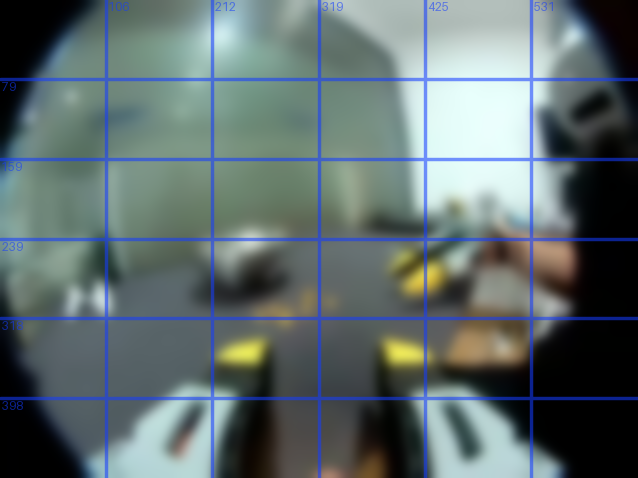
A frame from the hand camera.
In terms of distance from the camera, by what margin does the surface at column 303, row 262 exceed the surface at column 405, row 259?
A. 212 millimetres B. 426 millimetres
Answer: A
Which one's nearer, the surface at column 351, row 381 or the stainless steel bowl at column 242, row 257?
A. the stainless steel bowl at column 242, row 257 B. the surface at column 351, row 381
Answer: B
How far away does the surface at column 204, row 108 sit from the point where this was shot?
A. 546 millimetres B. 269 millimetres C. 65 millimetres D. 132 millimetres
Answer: A
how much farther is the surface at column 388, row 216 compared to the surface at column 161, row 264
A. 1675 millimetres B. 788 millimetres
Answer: B
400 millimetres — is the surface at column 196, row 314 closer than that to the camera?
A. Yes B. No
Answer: A
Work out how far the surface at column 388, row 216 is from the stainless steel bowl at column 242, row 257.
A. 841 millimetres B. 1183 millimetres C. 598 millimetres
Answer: B
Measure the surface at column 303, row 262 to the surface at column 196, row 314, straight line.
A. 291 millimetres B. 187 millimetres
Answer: A
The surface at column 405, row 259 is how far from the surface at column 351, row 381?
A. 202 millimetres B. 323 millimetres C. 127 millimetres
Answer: A
